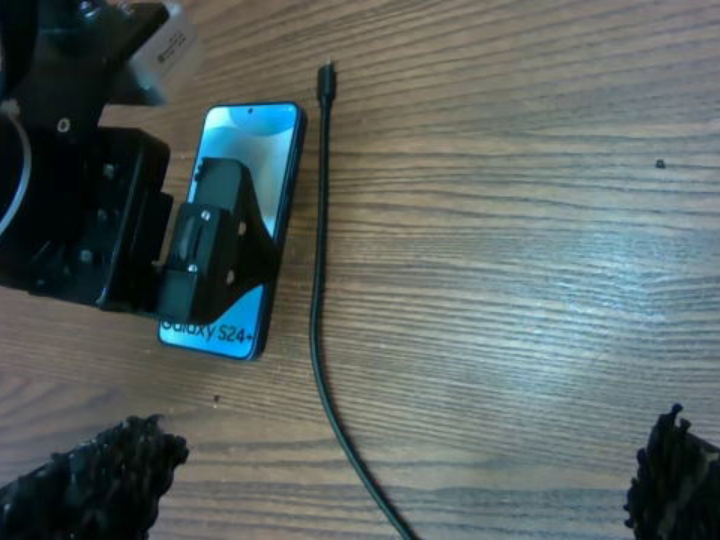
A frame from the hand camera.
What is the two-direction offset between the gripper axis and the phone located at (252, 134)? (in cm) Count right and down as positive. [-9.9, -2.2]
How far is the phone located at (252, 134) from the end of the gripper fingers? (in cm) 25.7
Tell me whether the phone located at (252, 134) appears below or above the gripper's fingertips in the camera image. above
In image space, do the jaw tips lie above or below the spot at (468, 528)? above
